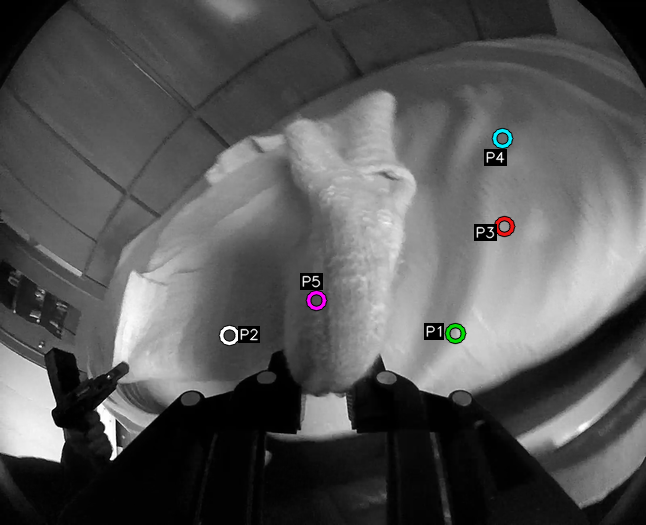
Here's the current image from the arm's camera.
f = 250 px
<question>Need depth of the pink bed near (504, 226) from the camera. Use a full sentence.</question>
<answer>The camera is separated from the pink bed near (504, 226) by 143 millimeters.</answer>
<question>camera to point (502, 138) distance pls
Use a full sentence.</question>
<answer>Relative to the camera, point (502, 138) sits at a depth of 169 millimeters.</answer>
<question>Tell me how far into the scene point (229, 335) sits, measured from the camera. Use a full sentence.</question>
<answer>The depth of point (229, 335) is 213 millimeters.</answer>
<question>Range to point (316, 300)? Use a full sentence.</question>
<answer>From the viewpoint of this photo, point (316, 300) is 101 millimeters away.</answer>
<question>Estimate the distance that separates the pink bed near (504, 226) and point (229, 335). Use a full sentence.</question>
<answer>In the real scene, the pink bed near (504, 226) and point (229, 335) are separated by 247 millimeters, point to point.</answer>
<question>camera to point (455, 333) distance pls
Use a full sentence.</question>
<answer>Measured from the camera, point (455, 333) is 139 millimeters away.</answer>
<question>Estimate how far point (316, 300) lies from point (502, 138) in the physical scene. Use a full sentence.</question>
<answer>The straight-line distance between point (502, 138) and point (316, 300) is 237 millimeters.</answer>
